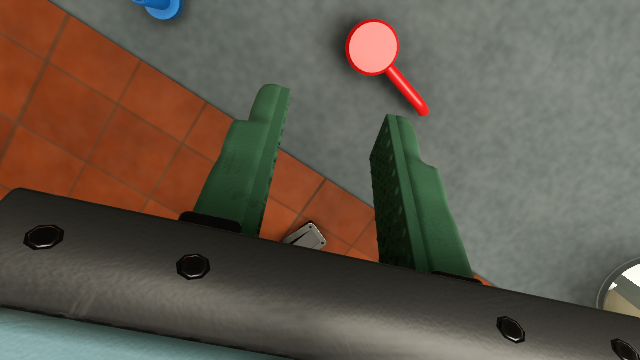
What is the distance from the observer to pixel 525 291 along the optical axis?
1.137ft

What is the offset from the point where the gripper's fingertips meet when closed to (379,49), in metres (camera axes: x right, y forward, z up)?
(0.033, 0.103, 0.061)

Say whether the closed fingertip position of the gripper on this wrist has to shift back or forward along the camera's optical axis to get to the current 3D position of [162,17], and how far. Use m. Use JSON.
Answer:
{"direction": "forward", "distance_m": 0.102}

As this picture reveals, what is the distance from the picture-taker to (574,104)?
29.6 cm

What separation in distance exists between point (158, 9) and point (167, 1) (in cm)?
1.0

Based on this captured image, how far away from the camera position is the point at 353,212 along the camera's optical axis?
49.35 inches

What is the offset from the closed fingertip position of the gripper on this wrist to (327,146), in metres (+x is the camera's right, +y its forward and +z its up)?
(0.001, 0.146, 0.004)

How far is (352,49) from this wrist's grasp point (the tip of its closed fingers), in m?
0.12

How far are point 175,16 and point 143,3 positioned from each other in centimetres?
4.2

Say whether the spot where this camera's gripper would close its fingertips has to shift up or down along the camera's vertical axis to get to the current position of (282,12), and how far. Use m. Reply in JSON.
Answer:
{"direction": "up", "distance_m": 0.089}

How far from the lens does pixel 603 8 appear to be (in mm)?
276

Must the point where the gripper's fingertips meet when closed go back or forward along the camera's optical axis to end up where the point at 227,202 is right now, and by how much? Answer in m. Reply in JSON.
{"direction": "back", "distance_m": 0.062}

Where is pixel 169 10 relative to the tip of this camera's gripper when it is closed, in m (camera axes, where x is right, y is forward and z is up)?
(-0.098, 0.101, 0.084)

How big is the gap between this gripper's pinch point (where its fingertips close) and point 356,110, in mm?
144

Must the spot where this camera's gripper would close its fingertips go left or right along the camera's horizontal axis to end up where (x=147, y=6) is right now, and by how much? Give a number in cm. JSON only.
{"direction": "left", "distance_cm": 10.1}

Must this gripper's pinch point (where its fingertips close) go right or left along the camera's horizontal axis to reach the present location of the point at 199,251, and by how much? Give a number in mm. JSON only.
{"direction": "left", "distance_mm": 23}

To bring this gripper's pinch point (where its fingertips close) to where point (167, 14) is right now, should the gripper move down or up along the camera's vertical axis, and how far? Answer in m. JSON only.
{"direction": "up", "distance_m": 0.082}

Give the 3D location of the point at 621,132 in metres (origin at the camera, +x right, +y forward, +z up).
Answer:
(0.226, 0.305, 0.036)

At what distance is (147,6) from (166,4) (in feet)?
0.07

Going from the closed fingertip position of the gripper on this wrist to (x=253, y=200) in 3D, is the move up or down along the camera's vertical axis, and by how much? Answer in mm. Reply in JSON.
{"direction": "down", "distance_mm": 25}
